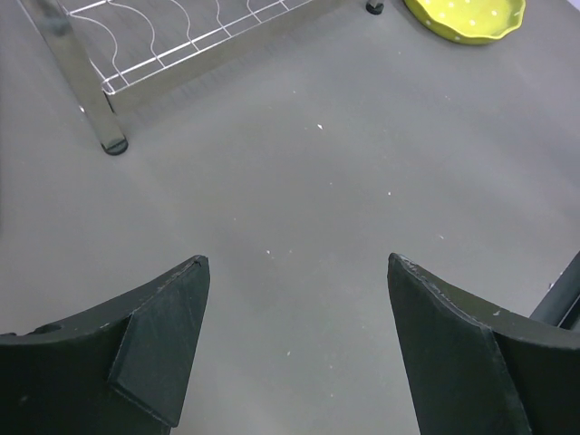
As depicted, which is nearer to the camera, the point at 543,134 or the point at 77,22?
the point at 77,22

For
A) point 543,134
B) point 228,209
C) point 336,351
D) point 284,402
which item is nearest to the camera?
point 284,402

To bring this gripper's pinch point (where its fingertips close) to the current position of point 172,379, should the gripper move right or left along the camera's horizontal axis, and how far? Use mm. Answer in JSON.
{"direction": "left", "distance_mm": 38}

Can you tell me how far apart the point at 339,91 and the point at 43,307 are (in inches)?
14.40

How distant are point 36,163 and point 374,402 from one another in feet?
1.232

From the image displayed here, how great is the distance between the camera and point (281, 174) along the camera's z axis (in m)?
0.367

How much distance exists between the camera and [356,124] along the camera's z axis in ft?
1.336

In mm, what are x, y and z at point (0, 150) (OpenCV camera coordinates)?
(-269, -61, 320)

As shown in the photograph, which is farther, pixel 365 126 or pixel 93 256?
pixel 365 126

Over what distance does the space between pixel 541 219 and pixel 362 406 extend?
0.303 metres

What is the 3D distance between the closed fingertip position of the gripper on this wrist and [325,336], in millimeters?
197

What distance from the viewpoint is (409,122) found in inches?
16.67

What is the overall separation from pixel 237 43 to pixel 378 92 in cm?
18.2

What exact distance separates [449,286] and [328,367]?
0.237 meters

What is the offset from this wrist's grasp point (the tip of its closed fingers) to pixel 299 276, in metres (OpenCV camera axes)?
(0.004, 0.036, 0.186)

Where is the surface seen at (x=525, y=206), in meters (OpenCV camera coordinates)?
(0.274, -0.014, 0.417)

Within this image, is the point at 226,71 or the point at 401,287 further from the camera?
the point at 226,71

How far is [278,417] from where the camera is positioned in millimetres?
293

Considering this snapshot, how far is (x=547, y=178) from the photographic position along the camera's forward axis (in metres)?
0.438

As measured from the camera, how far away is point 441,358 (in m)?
0.091

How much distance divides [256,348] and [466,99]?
0.398 metres

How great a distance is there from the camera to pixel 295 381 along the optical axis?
1.001 ft

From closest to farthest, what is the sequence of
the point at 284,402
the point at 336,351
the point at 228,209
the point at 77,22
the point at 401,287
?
the point at 401,287, the point at 284,402, the point at 336,351, the point at 228,209, the point at 77,22

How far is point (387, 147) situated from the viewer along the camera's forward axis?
0.405 meters

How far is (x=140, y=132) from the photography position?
0.352m

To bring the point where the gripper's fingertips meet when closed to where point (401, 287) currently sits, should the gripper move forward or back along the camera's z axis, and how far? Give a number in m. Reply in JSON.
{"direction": "back", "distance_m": 0.023}

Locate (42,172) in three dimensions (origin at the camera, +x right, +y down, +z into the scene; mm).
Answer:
(-231, -42, 321)
